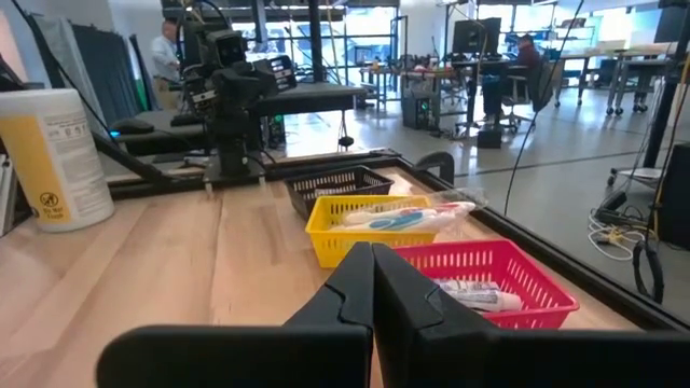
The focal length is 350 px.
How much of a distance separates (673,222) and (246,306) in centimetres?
237.2

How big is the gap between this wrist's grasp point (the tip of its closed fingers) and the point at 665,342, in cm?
7.6

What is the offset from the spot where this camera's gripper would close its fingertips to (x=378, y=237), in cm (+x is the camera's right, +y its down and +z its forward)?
(3.1, 2.7, 28.3)

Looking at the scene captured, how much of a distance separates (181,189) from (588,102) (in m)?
6.195

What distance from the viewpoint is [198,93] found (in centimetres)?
52.8

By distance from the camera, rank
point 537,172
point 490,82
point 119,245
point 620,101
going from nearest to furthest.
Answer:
point 119,245 → point 537,172 → point 490,82 → point 620,101

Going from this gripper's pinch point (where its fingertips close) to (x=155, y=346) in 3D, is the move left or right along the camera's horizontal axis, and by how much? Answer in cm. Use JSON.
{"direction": "left", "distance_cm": 2.9}

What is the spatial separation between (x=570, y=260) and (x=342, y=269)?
41.3cm

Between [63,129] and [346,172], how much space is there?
1.444ft

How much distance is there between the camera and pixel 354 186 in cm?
63.9

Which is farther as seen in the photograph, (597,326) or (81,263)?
(81,263)

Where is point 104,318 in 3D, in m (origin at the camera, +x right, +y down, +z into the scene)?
(-0.246, 0.126, 0.358)

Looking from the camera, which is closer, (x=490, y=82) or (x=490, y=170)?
(x=490, y=170)

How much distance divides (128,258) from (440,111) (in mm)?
4748

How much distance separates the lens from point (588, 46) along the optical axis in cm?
482.1

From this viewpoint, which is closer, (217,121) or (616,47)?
(217,121)

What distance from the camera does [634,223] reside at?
2137 mm

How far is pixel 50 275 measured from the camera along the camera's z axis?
17.18 inches

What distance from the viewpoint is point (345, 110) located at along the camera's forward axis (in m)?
1.164

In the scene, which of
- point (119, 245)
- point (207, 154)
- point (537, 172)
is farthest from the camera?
point (537, 172)

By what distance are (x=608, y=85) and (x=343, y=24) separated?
3865 millimetres

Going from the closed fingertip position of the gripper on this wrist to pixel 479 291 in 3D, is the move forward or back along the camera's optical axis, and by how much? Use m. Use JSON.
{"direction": "forward", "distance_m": 0.200}

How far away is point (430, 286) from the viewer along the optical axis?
7.5 cm

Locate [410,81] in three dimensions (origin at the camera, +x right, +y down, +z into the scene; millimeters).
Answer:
(911, -1546, 4676)

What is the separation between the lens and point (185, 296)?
1.270 feet

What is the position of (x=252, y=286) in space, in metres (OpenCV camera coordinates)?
(-0.103, 0.103, 0.402)

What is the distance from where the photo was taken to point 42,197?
526 mm
